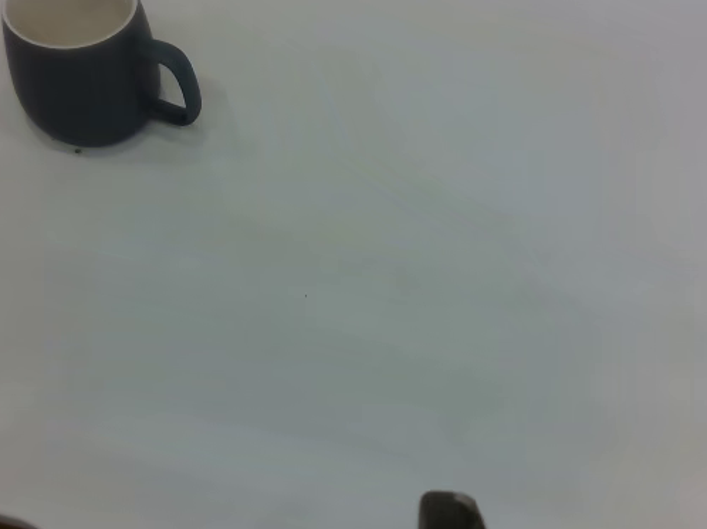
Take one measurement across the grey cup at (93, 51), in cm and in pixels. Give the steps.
Actual size ~ 9.2 cm
Edge pixels: (10, 74), (151, 36)
Size in the image = sqrt((151 - 10)**2 + (74 - 36)**2) = 146 px
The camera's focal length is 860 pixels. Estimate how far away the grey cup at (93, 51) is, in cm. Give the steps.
Distance from the camera = focal length * actual size / size in the image = 860 * 9.2 / 146 = 54.2 cm
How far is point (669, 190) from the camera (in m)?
0.577
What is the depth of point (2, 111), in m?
0.588
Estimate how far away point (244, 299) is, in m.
0.525
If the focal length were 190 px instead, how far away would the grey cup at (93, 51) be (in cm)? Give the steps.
Distance from the camera = focal length * actual size / size in the image = 190 * 9.2 / 146 = 12.0 cm
